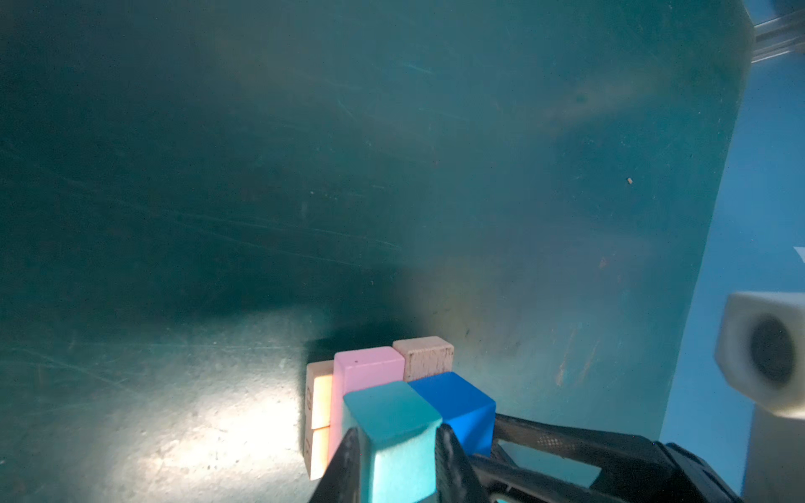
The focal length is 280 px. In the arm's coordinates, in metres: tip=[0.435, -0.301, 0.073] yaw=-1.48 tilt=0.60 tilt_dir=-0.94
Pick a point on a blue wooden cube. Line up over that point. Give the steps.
Blue wooden cube: at (465, 407)
Where the gripper would land: (394, 436)
Error right in the image ≈ 0.038 m
Error up in the image ≈ -0.006 m, after correcting for the viewing angle (in raw pixels, the point is above the landing spot)
Image right, in the arm's axes = (cos(yaw), sin(yaw)) = (cos(-1.48), sin(-1.48)) = (0.091, -0.996)
Image up, in the arm's axes = (-sin(yaw), cos(yaw)) = (0.996, 0.091)
Move = error right * image right + error up * image up = 0.038 * (0.091, -0.996) + (-0.006) * (0.996, 0.091) = (-0.003, -0.038) m
Goal = tip + move = (0.435, -0.301) + (-0.003, -0.038) = (0.432, -0.339) m
Distance to move = sqrt((-0.003)^2 + (-0.038)^2) = 0.038 m
Lined up already (within 0.02 m)? 0.038 >= 0.02, so no
